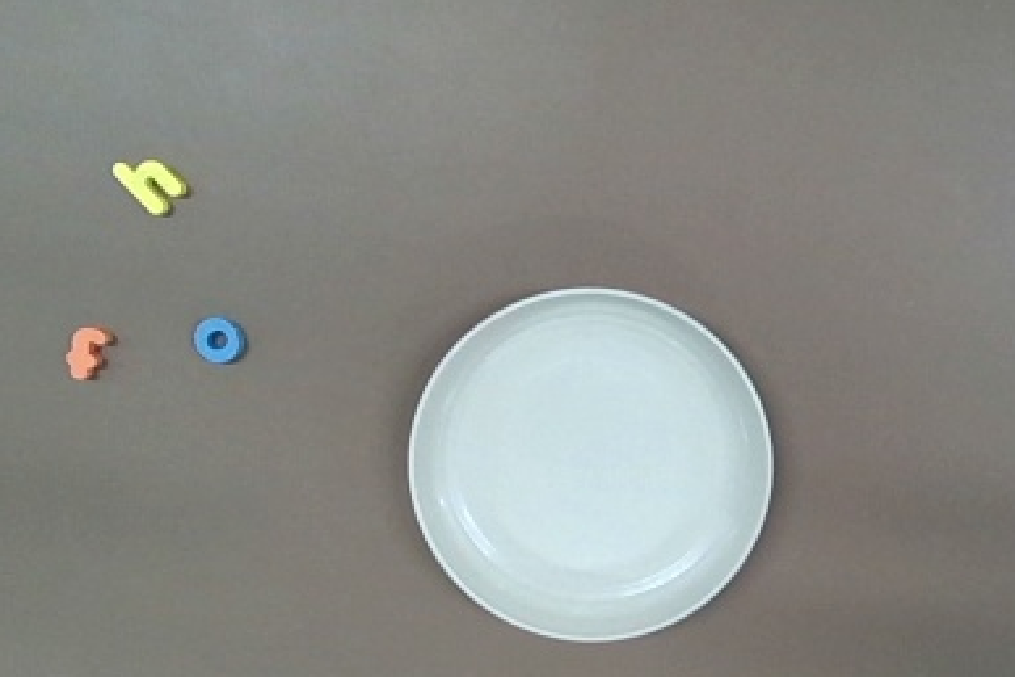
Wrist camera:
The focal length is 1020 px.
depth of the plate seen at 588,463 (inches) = 22.5
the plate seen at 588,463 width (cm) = 19.9
